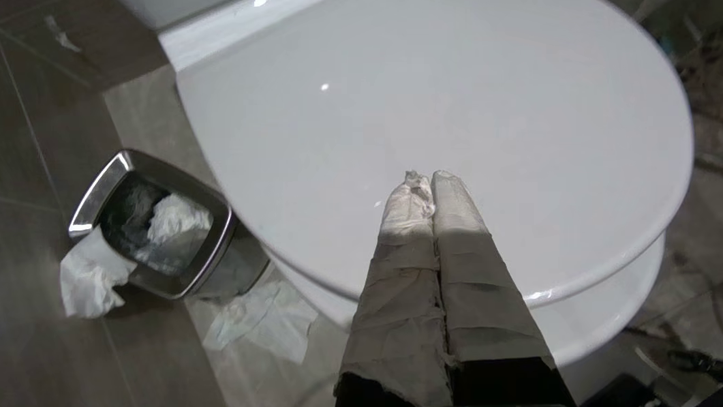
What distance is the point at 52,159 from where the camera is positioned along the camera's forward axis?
0.76 m

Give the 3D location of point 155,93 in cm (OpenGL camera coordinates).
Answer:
(-47.2, 25.4, -105.7)

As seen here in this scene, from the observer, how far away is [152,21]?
1.837 ft

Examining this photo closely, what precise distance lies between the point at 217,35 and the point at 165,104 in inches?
21.50

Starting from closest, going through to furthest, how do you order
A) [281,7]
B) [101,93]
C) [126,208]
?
[281,7] < [126,208] < [101,93]

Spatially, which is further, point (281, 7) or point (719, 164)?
point (719, 164)

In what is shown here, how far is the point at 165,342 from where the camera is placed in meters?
0.83

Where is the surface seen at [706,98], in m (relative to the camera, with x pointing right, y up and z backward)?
(0.761, 0.231, -0.930)

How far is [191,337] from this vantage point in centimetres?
91.9

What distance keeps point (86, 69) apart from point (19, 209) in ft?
1.46

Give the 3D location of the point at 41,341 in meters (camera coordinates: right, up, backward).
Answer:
(-0.395, -0.171, -0.564)

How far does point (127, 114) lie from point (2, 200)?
19.04 inches

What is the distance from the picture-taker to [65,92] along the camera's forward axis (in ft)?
2.97

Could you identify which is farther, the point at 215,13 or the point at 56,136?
the point at 56,136

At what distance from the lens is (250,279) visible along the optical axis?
0.91 meters

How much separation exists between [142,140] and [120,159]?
371 millimetres

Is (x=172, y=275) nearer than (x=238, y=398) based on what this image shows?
Yes

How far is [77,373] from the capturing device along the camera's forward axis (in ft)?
1.95

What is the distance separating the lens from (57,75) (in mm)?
900

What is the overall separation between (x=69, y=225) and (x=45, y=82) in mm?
314

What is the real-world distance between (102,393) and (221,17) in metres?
0.53

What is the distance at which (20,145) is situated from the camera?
69.6cm

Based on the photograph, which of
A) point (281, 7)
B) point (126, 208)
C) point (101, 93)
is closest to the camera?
point (281, 7)
